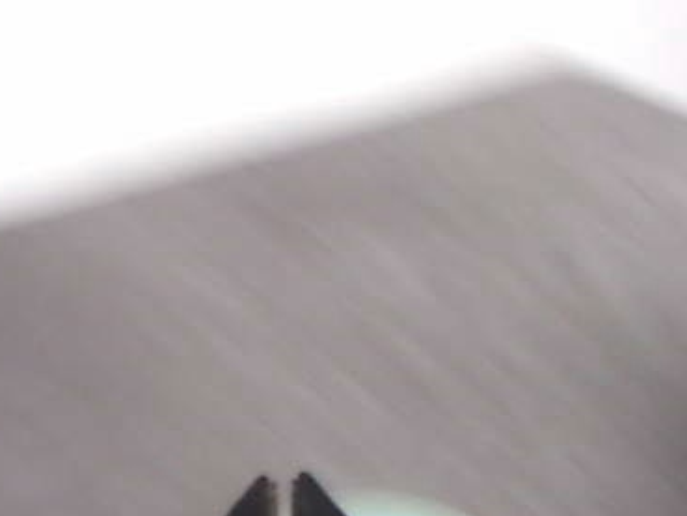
I'd like the distance from the camera to point 375,45. (in meters) Use a full sentence.
Answer:
Looking through the camera, point 375,45 is about 0.952m away.
Along the viewing direction, how far away is point 224,125, in meters? Use a full sentence.
Answer:
Point 224,125 appears at a camera distance of 0.870m.
Find the depth of point 458,310. (in meters) Use a full sentence.
Answer:
The camera's distance to point 458,310 comes out to 0.699m.
Can you measure point 458,310 to point 224,125, in meters? Use a full sentence.
Answer:
Measured in 3D, the distance from point 458,310 to point 224,125 is 0.329m.
I'm wondering how far point 375,45 is from point 570,291. (in meters) Use a full sentence.
Answer:
The straight-line distance between point 570,291 and point 375,45 is 0.374m.
